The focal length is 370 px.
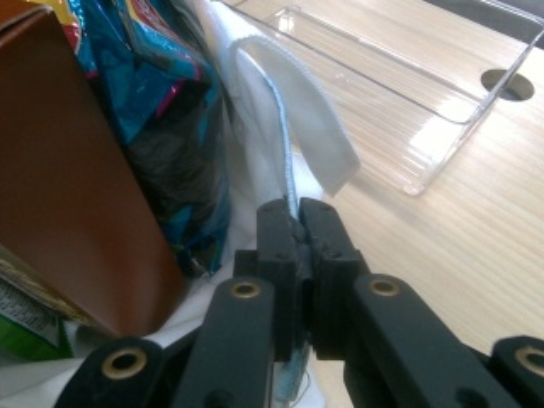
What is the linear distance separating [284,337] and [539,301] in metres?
0.243

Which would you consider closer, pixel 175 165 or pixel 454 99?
pixel 175 165

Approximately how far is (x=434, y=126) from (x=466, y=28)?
0.172 m

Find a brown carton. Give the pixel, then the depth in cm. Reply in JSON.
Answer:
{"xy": [28, 153], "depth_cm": 10.4}

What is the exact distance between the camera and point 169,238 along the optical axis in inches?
7.39

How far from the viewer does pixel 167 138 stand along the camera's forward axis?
14.5 cm

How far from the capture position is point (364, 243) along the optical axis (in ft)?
0.871

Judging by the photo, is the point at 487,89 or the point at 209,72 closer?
the point at 209,72

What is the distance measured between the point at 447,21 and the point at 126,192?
432 millimetres

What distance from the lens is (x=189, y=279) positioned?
22.6cm

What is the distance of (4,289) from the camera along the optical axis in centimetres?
16.3

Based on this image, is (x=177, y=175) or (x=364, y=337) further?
(x=177, y=175)

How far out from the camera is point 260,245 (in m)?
0.085

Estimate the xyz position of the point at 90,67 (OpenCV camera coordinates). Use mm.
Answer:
(-57, -43, 113)

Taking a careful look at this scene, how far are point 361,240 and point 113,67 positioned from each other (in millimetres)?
201

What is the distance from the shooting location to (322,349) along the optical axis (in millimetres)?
83

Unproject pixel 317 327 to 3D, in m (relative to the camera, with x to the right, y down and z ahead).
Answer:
(0.010, 0.028, 0.083)

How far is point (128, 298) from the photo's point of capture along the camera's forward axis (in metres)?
0.178
